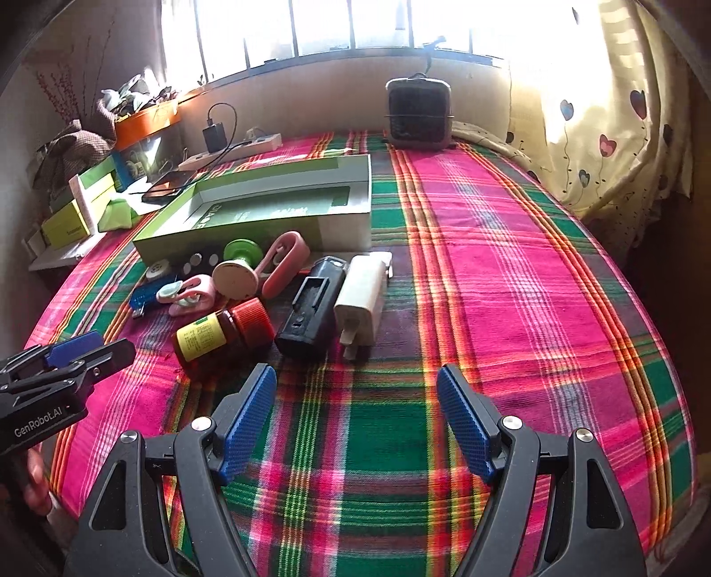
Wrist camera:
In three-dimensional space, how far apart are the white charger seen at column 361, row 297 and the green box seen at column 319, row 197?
19.6 centimetres
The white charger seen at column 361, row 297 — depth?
13.5 centimetres
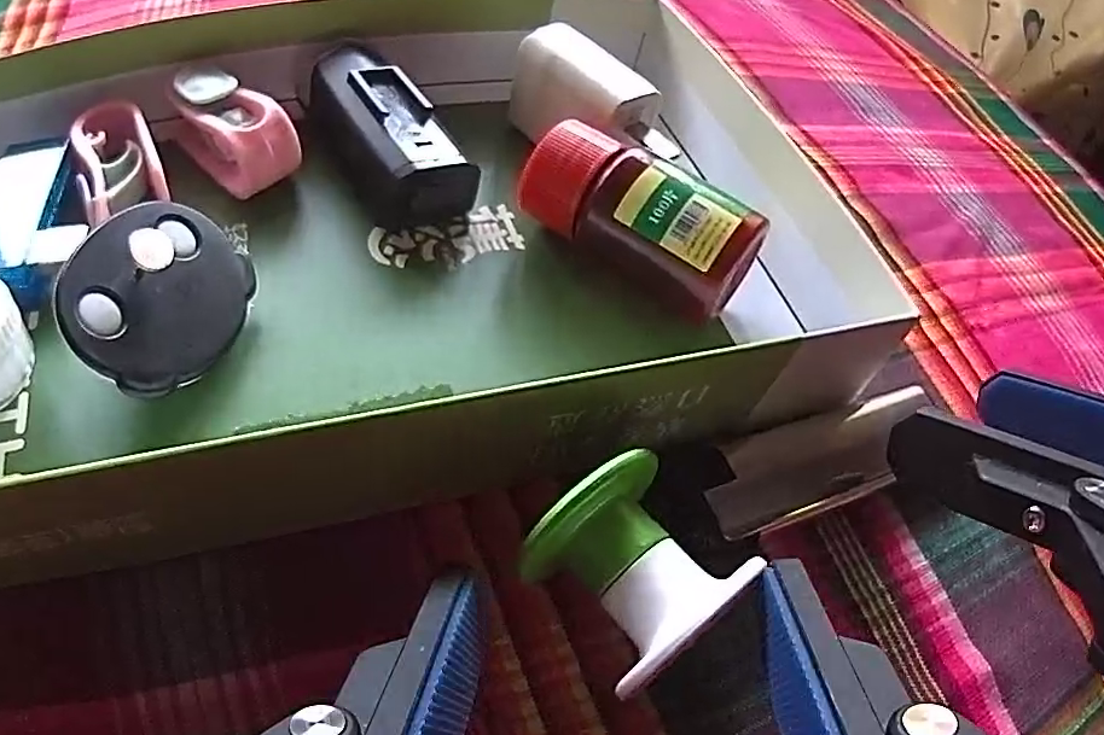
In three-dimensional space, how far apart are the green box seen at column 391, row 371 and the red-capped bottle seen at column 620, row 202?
6.3 centimetres
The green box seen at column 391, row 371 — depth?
15.6 centimetres
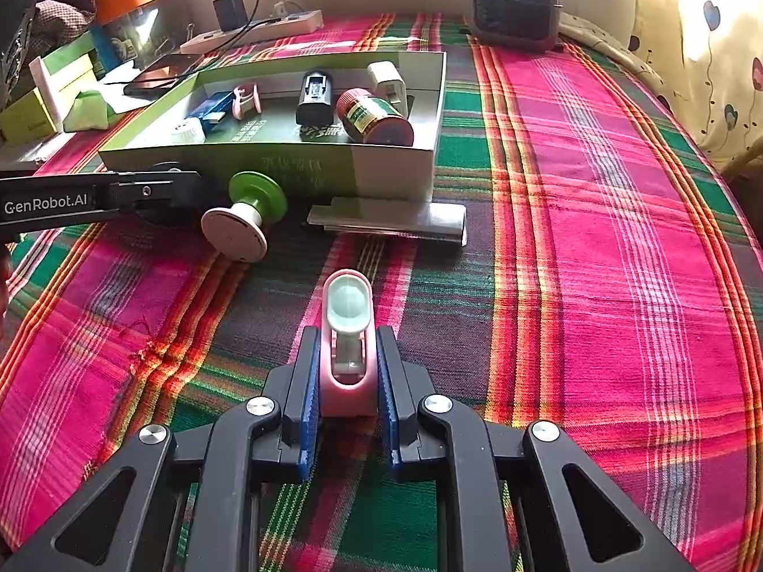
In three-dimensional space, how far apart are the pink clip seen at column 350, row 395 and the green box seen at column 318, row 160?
11.2 centimetres
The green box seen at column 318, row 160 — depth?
16.9 centimetres
